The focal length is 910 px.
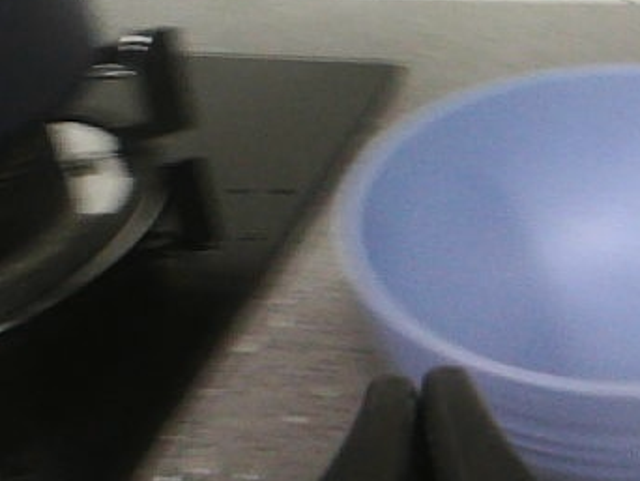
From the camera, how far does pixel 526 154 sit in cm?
29.4

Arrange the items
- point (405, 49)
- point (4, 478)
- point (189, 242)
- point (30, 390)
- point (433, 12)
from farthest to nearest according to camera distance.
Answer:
point (433, 12) → point (405, 49) → point (189, 242) → point (30, 390) → point (4, 478)

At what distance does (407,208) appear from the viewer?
271mm

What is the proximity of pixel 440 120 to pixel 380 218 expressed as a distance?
4.1cm

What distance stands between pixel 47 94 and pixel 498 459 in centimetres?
27.3

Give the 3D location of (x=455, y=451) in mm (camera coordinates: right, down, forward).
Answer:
(13, 21, 91)

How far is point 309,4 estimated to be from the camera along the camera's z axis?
572 millimetres

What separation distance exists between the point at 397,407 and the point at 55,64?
10.23 inches

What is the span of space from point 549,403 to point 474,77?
0.296 metres

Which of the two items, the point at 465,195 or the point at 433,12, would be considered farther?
the point at 433,12

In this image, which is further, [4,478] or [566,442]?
[4,478]

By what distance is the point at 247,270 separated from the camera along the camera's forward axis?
34.7cm

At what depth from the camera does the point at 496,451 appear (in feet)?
0.299

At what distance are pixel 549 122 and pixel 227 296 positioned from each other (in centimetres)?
13.0

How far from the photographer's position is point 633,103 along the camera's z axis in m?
0.288

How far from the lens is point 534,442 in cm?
19.9

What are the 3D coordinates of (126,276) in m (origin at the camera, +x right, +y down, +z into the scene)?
(-0.072, 0.013, 0.357)

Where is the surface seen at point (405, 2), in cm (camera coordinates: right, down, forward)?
(5.2, -14.6, 55.6)

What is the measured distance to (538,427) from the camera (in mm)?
194

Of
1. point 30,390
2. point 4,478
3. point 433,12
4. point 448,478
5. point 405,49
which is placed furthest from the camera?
point 433,12

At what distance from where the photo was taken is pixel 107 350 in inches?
12.72

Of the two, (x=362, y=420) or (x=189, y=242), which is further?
(x=189, y=242)
